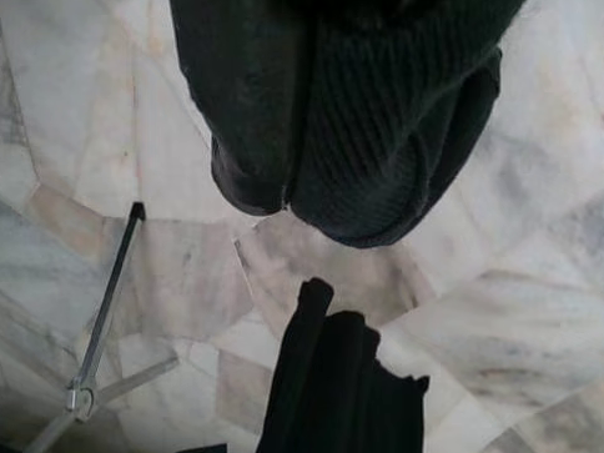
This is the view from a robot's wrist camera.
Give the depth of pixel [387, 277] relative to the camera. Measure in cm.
Approximately 86.9 centimetres.
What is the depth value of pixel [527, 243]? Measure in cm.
77.7 centimetres.
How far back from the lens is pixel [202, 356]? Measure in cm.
109.7 centimetres.
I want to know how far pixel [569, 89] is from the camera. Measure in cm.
Looks like 66.7 centimetres.
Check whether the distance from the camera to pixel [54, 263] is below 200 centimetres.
yes
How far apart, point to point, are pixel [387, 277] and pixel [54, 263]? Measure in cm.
roughly 72.7 centimetres
